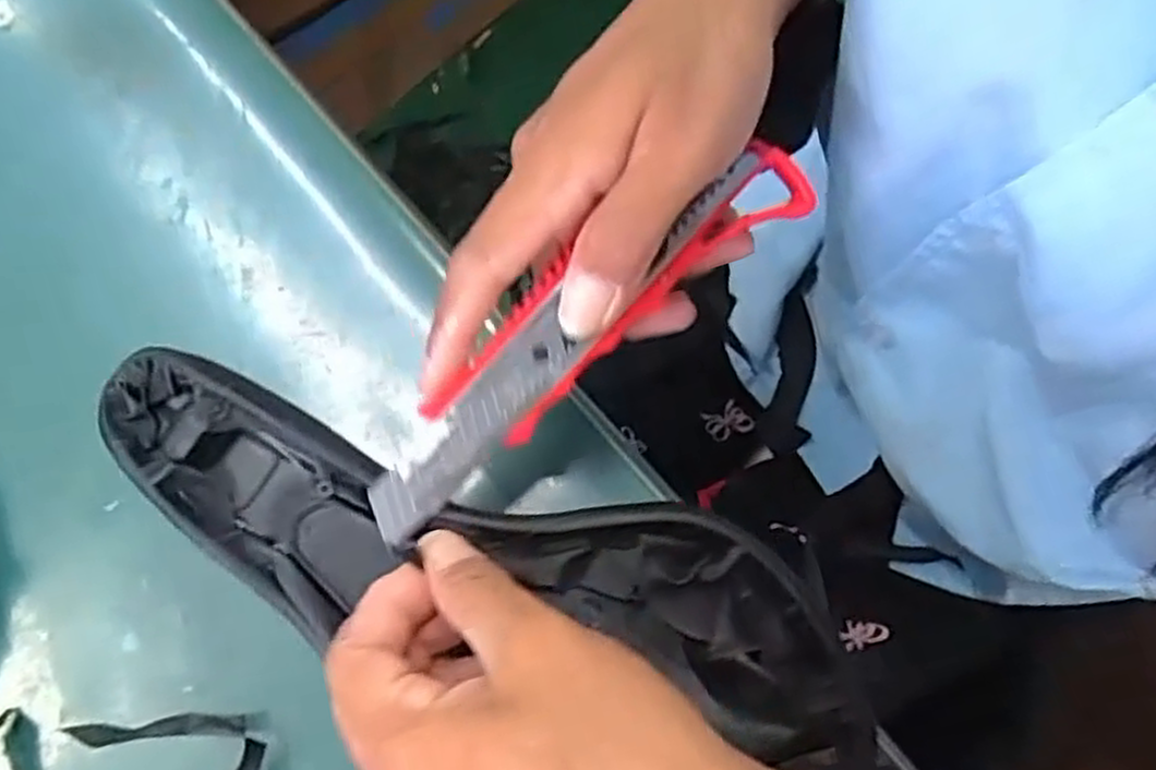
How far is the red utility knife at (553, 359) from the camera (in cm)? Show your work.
Opposite edges: (368, 501), (785, 152)
True size across the view ≈ 16.6 cm
Size in the image = √((785 - 368)² + (501 - 152)²) = 544 px
Focal length ≈ 860 px
Depth = focal length · true size / size in the image = 860 · 16.6 / 544 = 26.2 cm
